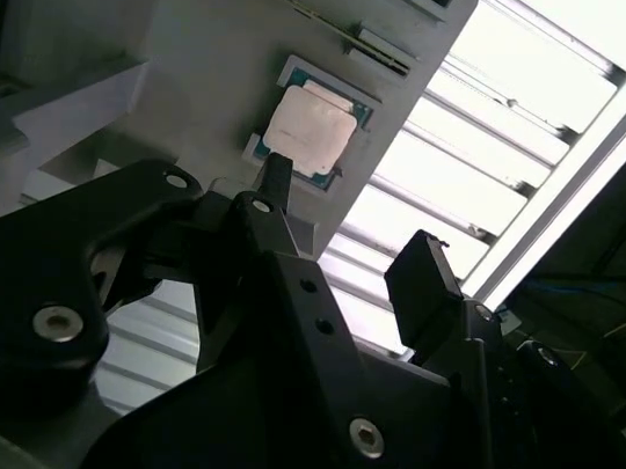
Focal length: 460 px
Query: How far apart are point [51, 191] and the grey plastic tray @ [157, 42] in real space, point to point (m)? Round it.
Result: 0.12 meters
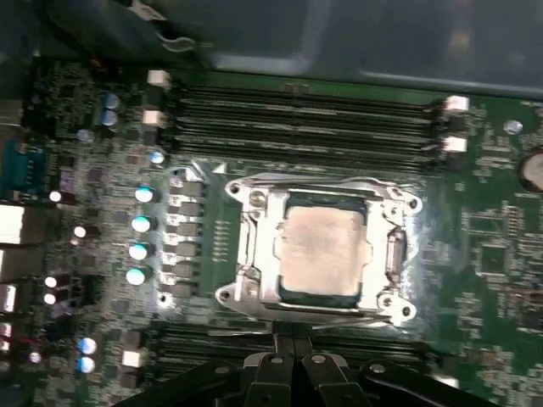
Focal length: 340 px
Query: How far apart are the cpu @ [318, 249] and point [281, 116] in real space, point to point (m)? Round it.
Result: 0.07 meters
